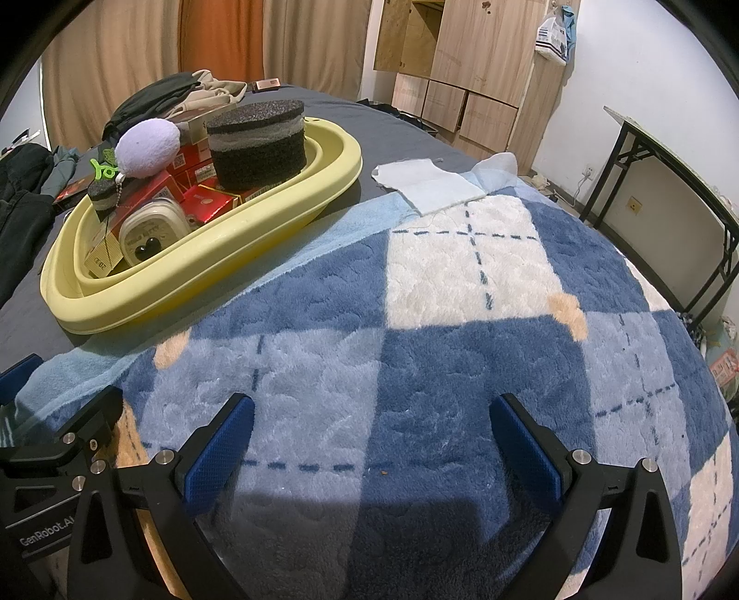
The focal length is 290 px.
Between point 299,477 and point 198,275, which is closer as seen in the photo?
point 299,477

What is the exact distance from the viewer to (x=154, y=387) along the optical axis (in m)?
0.090

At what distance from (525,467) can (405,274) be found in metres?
0.096

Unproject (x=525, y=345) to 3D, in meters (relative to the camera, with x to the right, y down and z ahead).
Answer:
(0.066, 0.014, 0.109)

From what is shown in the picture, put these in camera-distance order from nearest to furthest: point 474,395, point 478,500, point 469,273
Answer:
1. point 478,500
2. point 474,395
3. point 469,273

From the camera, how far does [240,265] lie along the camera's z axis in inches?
5.07

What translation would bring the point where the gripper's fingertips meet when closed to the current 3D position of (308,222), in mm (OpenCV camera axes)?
(-36, -87, 21)

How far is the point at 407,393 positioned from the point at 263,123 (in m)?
0.153

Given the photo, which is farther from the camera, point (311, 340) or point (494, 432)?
point (311, 340)

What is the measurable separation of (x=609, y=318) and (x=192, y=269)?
8.41 inches

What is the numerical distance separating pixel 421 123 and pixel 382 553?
182.7 centimetres

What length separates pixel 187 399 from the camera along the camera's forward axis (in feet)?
0.296

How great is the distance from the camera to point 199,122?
0.137 meters

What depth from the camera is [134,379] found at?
0.089 m

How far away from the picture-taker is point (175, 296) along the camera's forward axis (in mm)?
101

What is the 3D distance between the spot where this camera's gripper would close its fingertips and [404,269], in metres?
0.060

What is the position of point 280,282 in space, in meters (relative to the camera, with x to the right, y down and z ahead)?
(-0.042, -0.014, 0.127)

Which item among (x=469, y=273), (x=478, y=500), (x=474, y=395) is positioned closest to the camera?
(x=478, y=500)

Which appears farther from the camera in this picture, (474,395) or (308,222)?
(308,222)

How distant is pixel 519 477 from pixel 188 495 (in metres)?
0.095

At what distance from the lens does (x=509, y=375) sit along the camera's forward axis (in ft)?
0.328

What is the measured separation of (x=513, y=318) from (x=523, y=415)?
2.03 inches

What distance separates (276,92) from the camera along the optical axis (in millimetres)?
422

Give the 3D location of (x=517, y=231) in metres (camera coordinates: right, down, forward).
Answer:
(0.094, -0.053, 0.162)

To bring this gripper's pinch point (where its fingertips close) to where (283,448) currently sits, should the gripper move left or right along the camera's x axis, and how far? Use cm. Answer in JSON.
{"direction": "left", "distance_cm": 3.0}

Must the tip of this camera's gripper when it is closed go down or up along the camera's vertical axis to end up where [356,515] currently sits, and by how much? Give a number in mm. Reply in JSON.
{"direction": "down", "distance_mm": 26}

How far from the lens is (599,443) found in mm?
79
